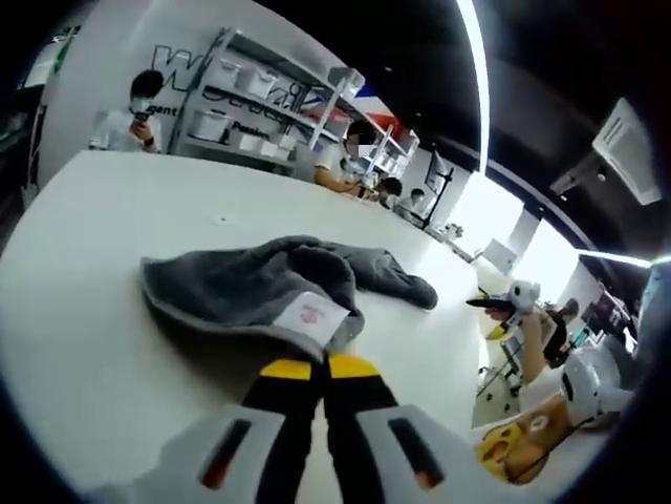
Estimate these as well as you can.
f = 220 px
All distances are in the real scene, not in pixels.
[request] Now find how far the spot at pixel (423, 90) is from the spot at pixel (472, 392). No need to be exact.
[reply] around 14 feet
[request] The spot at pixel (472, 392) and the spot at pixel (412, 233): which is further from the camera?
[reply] the spot at pixel (412, 233)
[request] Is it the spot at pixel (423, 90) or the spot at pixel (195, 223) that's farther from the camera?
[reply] the spot at pixel (423, 90)
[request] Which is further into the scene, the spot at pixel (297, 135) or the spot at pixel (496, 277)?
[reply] the spot at pixel (496, 277)
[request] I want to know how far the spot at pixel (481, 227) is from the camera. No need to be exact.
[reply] around 16 feet
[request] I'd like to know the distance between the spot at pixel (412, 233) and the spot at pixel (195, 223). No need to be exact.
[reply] around 4 feet
